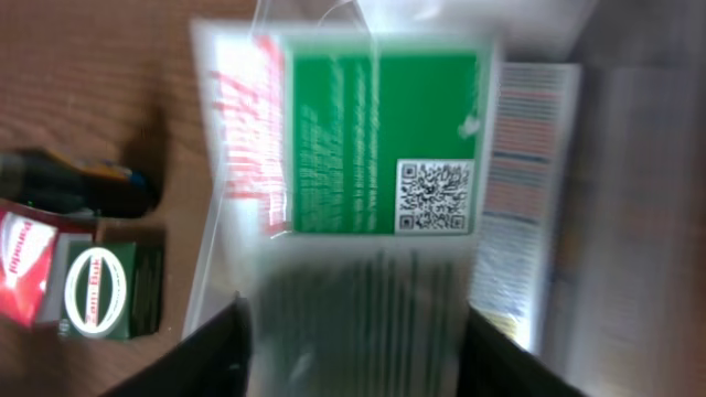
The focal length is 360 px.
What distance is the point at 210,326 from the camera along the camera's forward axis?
0.07 meters

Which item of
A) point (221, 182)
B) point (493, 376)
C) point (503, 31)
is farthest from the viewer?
point (221, 182)

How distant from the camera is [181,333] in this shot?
0.24m

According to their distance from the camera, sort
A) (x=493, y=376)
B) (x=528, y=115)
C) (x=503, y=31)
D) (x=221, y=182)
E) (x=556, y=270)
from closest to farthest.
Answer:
(x=493, y=376)
(x=528, y=115)
(x=556, y=270)
(x=503, y=31)
(x=221, y=182)

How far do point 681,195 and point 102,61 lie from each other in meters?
0.40

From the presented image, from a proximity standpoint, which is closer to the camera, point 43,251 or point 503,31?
point 503,31

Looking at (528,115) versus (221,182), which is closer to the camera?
(528,115)

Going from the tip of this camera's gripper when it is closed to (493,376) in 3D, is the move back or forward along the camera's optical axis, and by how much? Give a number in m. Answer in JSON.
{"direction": "back", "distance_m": 0.028}

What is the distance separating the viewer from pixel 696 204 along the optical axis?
161mm

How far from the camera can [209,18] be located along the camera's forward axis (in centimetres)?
26.3

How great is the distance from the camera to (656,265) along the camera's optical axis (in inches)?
6.43

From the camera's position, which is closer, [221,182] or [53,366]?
[221,182]

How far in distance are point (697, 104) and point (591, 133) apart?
0.04 meters

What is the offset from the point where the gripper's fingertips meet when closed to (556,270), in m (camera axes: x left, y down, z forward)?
(-0.103, 0.002, 0.081)

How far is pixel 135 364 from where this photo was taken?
248 millimetres

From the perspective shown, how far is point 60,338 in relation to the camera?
273 millimetres

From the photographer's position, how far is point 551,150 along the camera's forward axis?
152 millimetres

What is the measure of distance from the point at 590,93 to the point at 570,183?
0.05 metres

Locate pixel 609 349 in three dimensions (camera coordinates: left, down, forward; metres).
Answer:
(-0.121, 0.071, 0.165)

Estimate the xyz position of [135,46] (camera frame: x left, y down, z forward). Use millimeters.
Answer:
(172, -120, 284)

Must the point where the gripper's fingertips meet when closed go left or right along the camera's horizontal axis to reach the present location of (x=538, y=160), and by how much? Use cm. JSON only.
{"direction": "right", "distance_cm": 8.2}

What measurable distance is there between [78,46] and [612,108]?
395 millimetres

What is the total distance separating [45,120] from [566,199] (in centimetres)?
39.9

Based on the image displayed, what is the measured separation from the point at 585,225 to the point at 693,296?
0.05 metres

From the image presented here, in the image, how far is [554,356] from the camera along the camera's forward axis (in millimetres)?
171

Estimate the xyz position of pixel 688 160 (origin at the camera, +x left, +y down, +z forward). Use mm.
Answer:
(-157, -17, 164)

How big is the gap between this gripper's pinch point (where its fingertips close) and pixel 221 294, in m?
0.16
